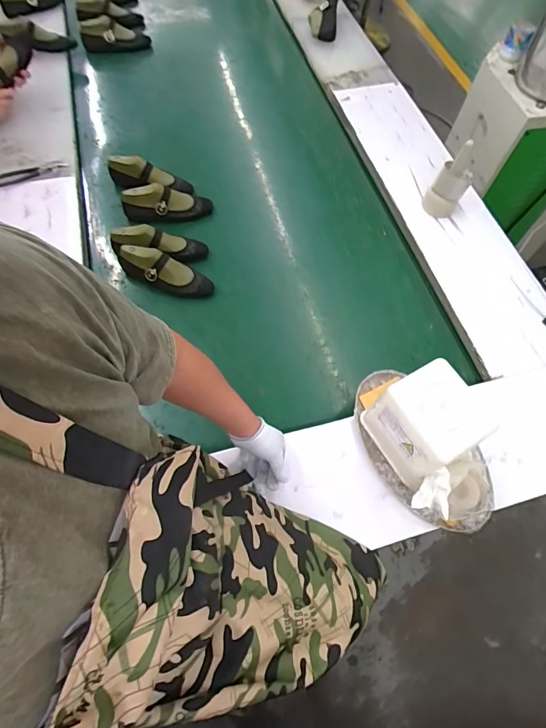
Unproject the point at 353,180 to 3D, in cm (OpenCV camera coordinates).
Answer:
(24.4, -55.9, 118.4)

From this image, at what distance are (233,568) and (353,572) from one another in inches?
8.86

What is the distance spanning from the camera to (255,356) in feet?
3.054

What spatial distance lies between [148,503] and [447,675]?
4.579 ft

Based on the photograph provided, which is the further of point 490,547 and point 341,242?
point 490,547

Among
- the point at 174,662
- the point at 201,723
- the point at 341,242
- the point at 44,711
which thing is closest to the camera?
the point at 44,711

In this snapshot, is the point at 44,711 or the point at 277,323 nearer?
the point at 44,711

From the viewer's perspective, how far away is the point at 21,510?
0.210 metres

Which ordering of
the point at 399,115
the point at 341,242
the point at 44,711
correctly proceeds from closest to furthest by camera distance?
the point at 44,711 < the point at 341,242 < the point at 399,115

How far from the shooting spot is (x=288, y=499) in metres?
0.723

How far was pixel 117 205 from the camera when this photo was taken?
1139 millimetres

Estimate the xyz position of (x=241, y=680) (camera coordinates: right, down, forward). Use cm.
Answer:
(-4.3, 43.3, 53.1)

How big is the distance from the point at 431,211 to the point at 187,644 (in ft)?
3.655

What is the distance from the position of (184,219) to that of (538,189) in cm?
125.6

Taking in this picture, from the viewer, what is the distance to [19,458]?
0.213 m

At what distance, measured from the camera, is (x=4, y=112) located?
1.181 m

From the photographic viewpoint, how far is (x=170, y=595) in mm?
333

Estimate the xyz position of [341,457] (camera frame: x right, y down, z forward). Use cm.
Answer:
(13.5, 18.3, 76.5)

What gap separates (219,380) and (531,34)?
1401mm

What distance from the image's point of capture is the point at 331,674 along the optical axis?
48.93 inches

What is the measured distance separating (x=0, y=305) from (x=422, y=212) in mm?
1112

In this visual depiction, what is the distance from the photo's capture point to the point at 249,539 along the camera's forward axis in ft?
1.878

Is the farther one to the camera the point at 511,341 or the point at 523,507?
the point at 523,507
